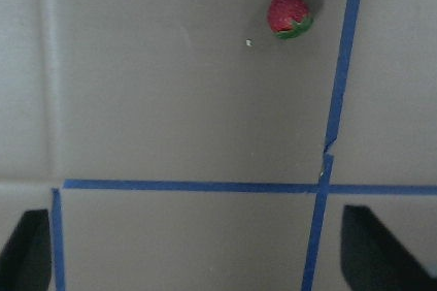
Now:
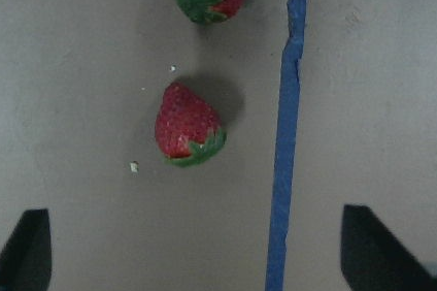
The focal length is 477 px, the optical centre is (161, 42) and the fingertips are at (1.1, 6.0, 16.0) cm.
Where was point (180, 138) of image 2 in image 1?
[286, 19]
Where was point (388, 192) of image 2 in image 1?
[414, 67]
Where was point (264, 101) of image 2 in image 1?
[337, 2]
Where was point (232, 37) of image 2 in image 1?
out of view
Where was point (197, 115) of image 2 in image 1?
[296, 5]
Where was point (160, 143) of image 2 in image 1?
[270, 23]
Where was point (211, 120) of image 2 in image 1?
[305, 9]
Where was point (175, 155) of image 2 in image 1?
[281, 29]
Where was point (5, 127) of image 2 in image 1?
[170, 14]
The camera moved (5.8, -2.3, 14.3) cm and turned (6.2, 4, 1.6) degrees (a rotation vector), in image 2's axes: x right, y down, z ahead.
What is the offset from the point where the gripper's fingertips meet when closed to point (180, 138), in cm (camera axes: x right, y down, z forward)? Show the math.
Match in image 1: (286, 19)
Lens distortion: small
Corrected for the turn = (286, 19) rotated by (-6.2, -4, -1.6) degrees = (251, 68)
Disparity in x = 251 - 180 = 71 px
Pixels from centre = 251 - 161 = 90 px
Depth = (focal length * move right - pixels from centre * move ahead) / disparity = (477 * 5.8 - 90 * 14.3) / 71 = (2766.6 - 1287) / 71 = 1479.6 / 71 = 20.8 cm
Right of the camera = (x - centre x) * depth / focal length = (180 - 161) * 20.8 / 477 = 0.8 cm
Down from the camera = (y - centre y) * depth / focal length = (138 - 42) * 20.8 / 477 = 4.2 cm
Offset = (right, down, depth) - fingertips = (0.8, 4.2, 20.8) - (1.1, 6.0, 16.0) = (-0.3, -1.8, 4.8) cm
Would the fingertips close on that exact spot? no
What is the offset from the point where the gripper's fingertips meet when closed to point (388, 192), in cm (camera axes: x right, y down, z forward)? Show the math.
Match in image 1: (414, 67)
Lens distortion: small
Corrected for the turn = (414, 67) rotated by (-6.2, -4, -1.6) degrees = (376, 111)
Disparity in y = 111 - 192 = -81 px
Pixels from centre = 111 - 42 = 69 px
Depth = (focal length * move down - pixels from centre * move ahead) / disparity = (477 * (-2.3) - 69 * 14.3) / (-81) = (-1097.1 - 986.7) / (-81) = -2083.8 / (-81) = 25.7 cm
Right of the camera = (x - centre x) * depth / focal length = (388 - 161) * 25.7 / 477 = 12.2 cm
Down from the camera = (y - centre y) * depth / focal length = (192 - 42) * 25.7 / 477 = 8.1 cm
Offset = (right, down, depth) - fingertips = (12.2, 8.1, 25.7) - (1.1, 6.0, 16.0) = (11.1, 2.1, 9.7) cm
Would the fingertips close on that exact spot? no
